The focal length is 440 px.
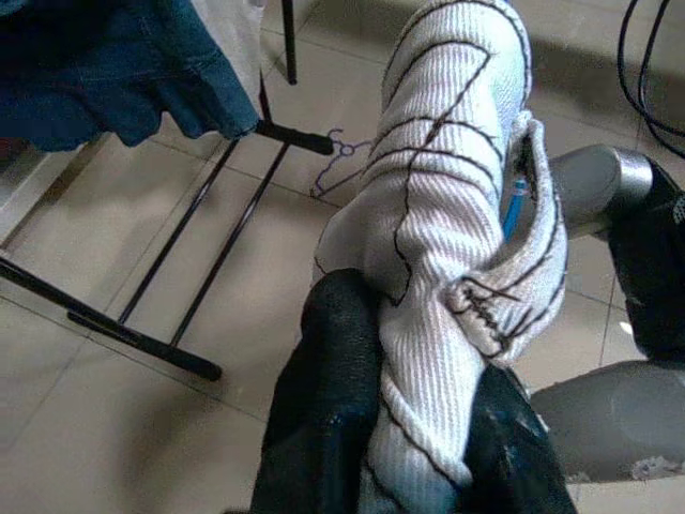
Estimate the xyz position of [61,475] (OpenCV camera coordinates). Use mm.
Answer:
(-558, 428, 847)

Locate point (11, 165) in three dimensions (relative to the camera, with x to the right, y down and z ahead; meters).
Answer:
(-0.771, -0.212, 0.992)

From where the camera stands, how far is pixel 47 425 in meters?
0.878

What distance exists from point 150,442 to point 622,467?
827mm

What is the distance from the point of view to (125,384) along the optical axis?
0.903m

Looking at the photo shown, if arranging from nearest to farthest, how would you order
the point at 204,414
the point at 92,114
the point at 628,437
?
1. the point at 628,437
2. the point at 92,114
3. the point at 204,414

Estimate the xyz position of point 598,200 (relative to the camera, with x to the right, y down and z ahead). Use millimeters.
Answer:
(234, -53, 401)

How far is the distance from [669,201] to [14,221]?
1190 millimetres

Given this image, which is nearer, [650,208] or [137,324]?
[650,208]

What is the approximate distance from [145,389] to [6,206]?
20.14 inches

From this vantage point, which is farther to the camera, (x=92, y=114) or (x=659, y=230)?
(x=92, y=114)

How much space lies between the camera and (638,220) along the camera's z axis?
0.391 metres

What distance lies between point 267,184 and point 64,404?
0.645 m

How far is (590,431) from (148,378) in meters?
0.831

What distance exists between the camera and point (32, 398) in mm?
897

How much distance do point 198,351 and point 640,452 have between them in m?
0.807

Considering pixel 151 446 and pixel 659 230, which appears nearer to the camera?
pixel 659 230

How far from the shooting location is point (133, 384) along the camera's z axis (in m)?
0.903

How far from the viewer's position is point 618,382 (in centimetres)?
36.4

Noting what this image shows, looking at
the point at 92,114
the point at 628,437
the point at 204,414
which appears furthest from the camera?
the point at 204,414

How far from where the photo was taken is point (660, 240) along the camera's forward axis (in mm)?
368

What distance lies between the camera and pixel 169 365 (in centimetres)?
92.0

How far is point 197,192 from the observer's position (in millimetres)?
1070
